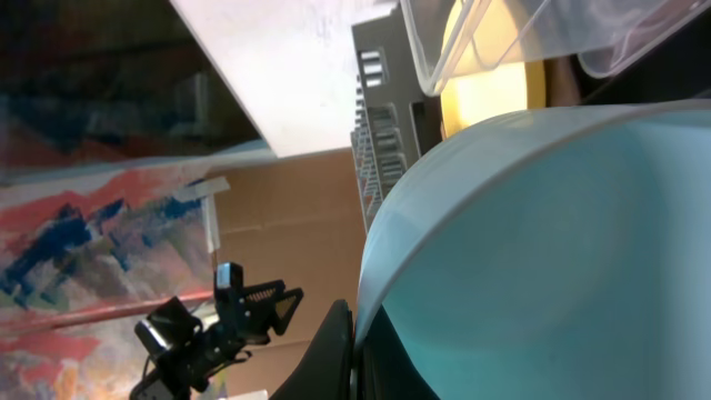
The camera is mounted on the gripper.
Input: Find the depth of the point at <496, 366>.
(A) 31.1 centimeters (B) 144.0 centimeters (C) 66.9 centimeters (D) 14.4 centimeters
Output: D
Input: Is the point at <279, 193> set back farther from the camera than the point at <636, 267>?
(A) Yes (B) No
Output: A
Input: Depth-wise, which is further back, the point at <327, 168> or the point at <510, 275>?
(A) the point at <327, 168> (B) the point at <510, 275>
Output: A
